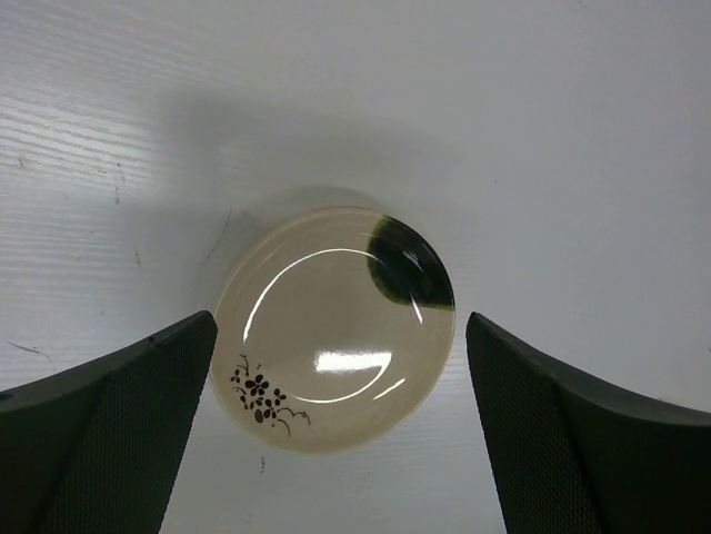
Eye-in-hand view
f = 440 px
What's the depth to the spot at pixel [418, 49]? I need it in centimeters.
~24.2 centimeters
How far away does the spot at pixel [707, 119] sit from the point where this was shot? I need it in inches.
~13.3 inches
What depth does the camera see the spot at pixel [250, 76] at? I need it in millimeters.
~215 millimeters
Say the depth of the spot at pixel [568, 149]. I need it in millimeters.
~296 millimeters
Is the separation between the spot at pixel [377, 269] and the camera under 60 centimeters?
yes
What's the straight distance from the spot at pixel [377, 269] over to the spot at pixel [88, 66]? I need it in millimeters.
~173 millimeters
